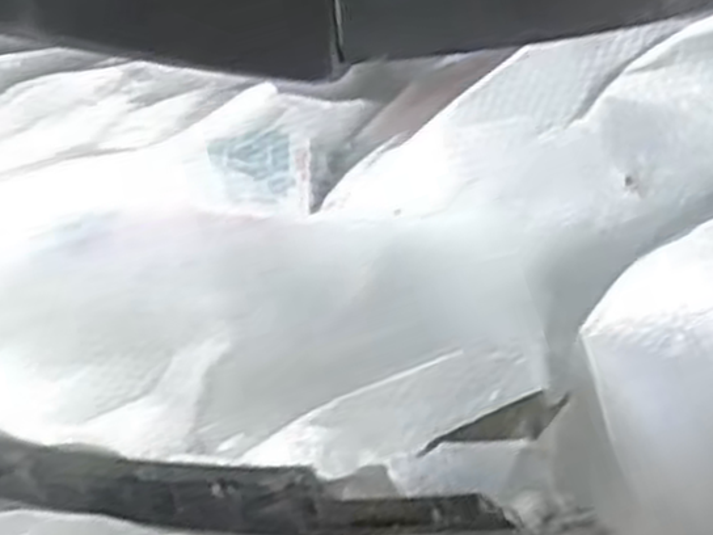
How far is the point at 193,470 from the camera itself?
90.0cm

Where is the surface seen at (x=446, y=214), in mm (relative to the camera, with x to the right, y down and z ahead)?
(88, -52, 1013)

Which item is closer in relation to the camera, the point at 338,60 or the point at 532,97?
the point at 338,60

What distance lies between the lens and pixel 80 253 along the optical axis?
102.1 centimetres

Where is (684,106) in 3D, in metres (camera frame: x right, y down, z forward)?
(0.297, -0.145, 0.925)

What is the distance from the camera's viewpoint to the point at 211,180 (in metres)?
1.069

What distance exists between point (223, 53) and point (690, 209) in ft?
1.514

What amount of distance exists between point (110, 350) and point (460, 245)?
34.6 cm

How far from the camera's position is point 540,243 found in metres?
1.006

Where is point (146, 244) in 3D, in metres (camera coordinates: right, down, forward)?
(-0.205, -0.024, 1.036)

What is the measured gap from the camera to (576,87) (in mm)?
952

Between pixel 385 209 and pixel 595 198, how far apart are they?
202mm

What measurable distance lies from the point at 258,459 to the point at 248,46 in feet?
1.127

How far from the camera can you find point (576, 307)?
101.9 centimetres

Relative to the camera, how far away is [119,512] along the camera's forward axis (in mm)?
886

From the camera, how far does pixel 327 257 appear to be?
1026 millimetres

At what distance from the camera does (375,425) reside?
90.0cm

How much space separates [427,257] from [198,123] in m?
0.274

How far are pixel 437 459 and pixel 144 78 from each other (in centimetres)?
46.3

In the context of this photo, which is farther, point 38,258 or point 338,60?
point 38,258
